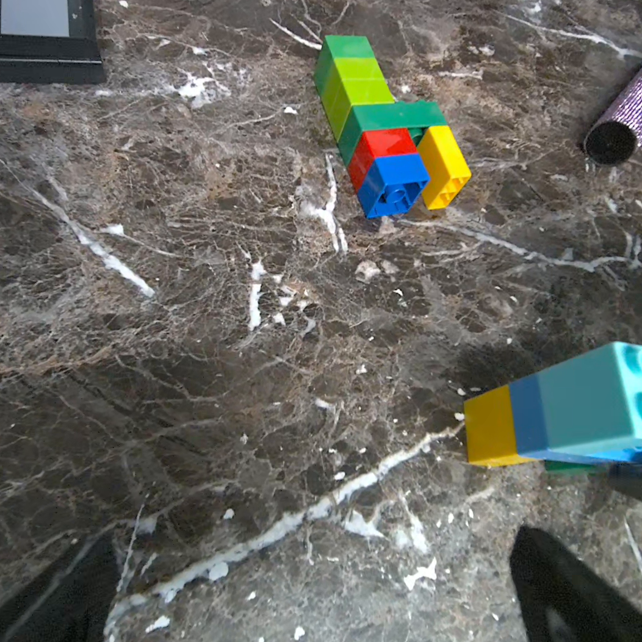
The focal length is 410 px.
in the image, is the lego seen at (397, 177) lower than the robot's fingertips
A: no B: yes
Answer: A
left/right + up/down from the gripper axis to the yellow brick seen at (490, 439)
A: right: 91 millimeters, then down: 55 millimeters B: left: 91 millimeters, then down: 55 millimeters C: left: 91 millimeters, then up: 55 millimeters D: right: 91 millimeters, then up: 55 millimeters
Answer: A
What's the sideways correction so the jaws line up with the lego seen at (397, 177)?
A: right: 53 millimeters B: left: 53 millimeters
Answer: A
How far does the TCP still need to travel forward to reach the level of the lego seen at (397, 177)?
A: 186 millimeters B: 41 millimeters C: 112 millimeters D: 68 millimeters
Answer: A
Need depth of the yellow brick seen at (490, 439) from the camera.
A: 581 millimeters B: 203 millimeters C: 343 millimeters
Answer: B
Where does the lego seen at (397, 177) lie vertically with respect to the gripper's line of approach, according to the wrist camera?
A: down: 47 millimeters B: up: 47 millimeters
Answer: B
